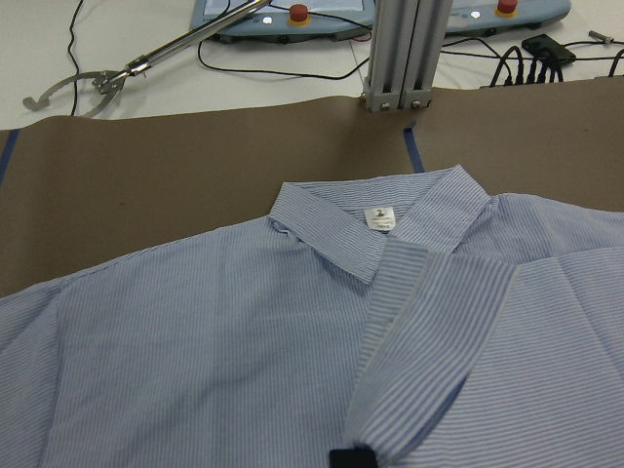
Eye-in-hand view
Is the point at (425, 187) nearer the camera than the point at (96, 26), or is it the reverse? The point at (425, 187)
Give me the depth of the point at (139, 147). 44.9 centimetres
I'd like the distance from the camera to the point at (217, 207). 40.5 centimetres
the camera and the point at (293, 237) more than 70 centimetres apart? No
Distance between the point at (217, 207) and the point at (293, 237) please 7.7 centimetres
